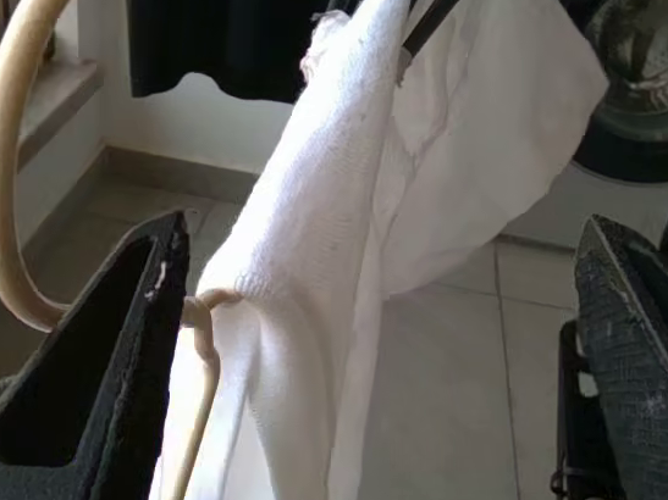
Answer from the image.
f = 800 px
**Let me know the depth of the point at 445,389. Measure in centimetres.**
131.0 centimetres.

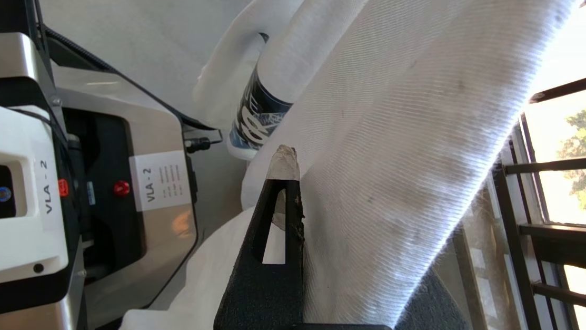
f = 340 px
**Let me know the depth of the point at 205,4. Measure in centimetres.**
92.9 centimetres.

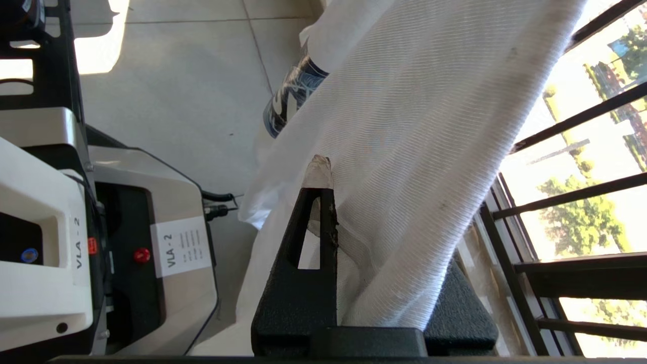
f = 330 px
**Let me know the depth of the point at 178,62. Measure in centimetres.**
97.8 centimetres.

